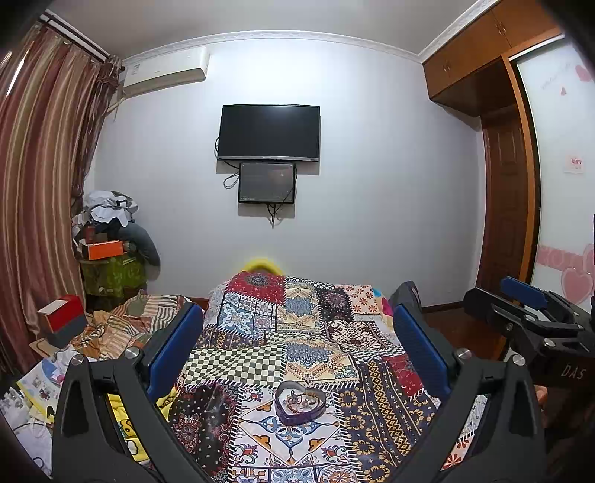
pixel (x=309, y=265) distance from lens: 172 centimetres
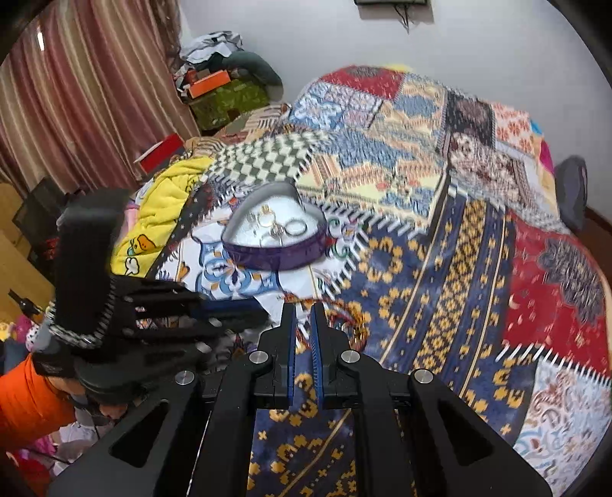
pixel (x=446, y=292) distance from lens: 17 centimetres
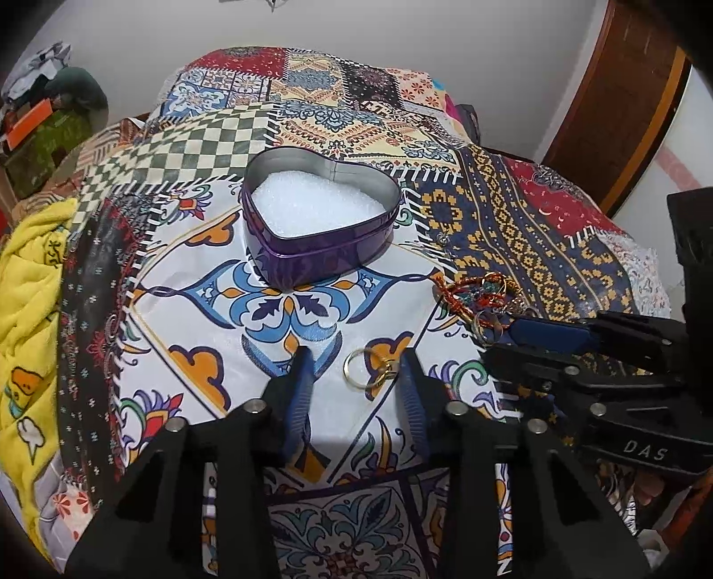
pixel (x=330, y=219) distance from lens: 15 centimetres
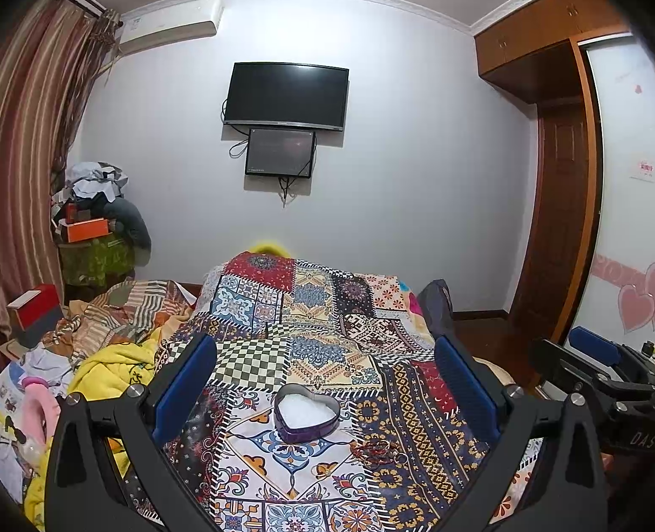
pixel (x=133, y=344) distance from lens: 48 centimetres
